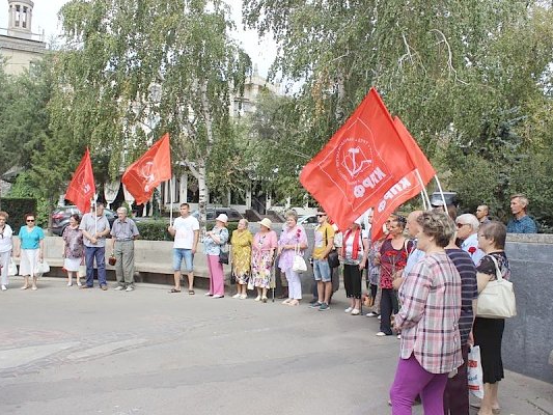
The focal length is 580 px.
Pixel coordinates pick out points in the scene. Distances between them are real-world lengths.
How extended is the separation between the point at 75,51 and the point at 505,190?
14486mm

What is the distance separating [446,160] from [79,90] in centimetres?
1365

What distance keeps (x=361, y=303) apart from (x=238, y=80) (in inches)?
423

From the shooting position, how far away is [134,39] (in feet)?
59.8

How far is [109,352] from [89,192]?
23.5 feet

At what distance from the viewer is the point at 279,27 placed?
18563mm

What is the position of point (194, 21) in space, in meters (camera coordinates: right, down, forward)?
(-2.44, -5.54, 17.25)

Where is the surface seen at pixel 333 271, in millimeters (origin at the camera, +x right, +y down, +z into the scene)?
(1056, 1181, 10739)

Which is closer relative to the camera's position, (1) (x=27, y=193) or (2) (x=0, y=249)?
(2) (x=0, y=249)

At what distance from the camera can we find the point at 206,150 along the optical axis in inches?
769

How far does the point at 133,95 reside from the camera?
18168mm

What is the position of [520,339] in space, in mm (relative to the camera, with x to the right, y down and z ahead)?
(2629, 1426, 6266)

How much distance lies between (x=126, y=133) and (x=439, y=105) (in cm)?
1013

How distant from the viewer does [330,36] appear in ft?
52.6

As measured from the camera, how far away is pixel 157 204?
1373 inches

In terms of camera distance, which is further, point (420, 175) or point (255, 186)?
point (255, 186)

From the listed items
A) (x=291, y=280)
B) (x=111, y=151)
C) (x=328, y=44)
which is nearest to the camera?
(x=291, y=280)

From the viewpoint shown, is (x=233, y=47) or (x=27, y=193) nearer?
(x=233, y=47)

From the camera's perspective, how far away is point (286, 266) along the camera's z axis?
11040 millimetres

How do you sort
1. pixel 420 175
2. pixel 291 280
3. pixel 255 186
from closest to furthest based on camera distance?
1. pixel 420 175
2. pixel 291 280
3. pixel 255 186

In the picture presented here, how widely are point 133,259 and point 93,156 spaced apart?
38.5 feet

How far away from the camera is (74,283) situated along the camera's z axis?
13.6 metres

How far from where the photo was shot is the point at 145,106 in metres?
18.9
